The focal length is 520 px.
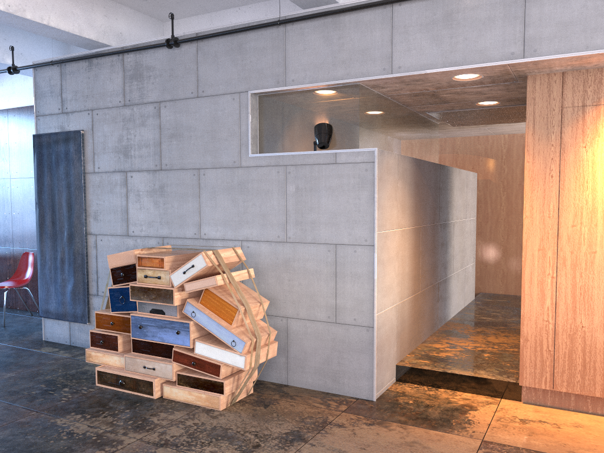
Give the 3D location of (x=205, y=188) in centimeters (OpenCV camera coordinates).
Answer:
(-117, -49, 516)

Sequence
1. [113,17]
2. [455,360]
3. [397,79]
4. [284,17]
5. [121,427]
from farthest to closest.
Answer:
[113,17]
[455,360]
[284,17]
[397,79]
[121,427]

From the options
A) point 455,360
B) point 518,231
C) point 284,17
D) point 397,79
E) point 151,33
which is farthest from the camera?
point 518,231

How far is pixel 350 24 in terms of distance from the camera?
4.35 metres

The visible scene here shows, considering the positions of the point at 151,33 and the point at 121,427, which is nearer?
the point at 121,427

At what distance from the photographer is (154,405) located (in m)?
4.38

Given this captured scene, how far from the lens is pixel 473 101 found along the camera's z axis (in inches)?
208

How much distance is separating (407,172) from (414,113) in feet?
3.64

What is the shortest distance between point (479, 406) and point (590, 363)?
94cm

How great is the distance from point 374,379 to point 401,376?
22.4 inches

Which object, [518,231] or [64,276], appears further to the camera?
[518,231]

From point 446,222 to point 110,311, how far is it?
397cm

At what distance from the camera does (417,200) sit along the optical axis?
5404 millimetres

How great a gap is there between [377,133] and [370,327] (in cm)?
179

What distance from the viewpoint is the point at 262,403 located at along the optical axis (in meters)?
4.41

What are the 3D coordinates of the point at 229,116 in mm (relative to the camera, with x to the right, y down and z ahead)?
(-900, -1155, 4969)

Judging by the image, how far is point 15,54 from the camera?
267 inches

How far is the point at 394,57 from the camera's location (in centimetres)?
420

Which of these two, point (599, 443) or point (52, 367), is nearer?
point (599, 443)

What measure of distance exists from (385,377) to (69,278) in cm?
387

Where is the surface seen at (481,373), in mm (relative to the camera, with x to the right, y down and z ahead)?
(1409, 1214, 4692)

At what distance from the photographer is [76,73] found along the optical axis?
5888mm

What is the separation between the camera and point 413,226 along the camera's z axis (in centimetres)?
529
